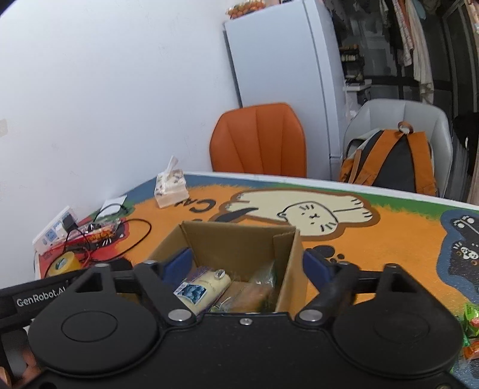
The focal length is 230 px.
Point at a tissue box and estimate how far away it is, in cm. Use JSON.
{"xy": [171, 188], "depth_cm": 56.4}
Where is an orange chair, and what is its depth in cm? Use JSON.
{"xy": [260, 141], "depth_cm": 110.4}
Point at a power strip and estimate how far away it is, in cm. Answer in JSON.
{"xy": [54, 230], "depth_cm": 49.6}
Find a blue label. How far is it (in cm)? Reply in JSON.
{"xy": [204, 289], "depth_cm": 23.6}
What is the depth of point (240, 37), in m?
0.986
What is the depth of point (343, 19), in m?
1.792
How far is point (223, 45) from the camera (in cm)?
105.0
